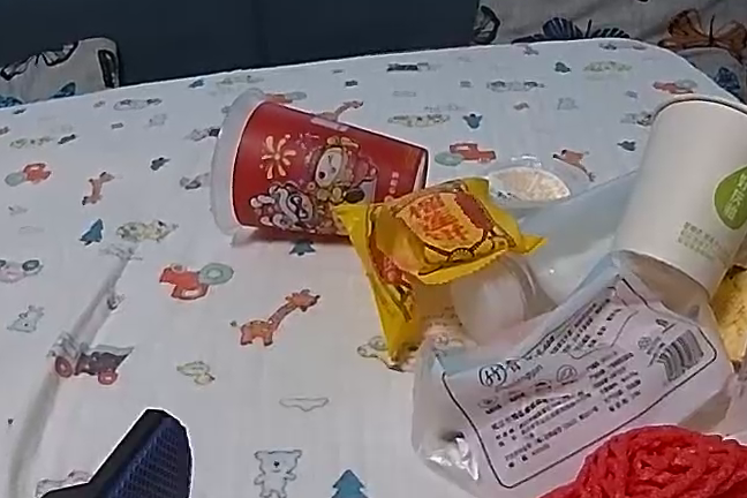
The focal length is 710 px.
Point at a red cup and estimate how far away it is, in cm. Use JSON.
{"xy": [318, 171], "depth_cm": 39.4}
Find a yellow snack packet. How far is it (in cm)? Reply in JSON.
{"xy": [431, 256], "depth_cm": 31.4}
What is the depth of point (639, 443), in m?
0.224
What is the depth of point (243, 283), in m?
0.395
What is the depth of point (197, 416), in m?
0.303
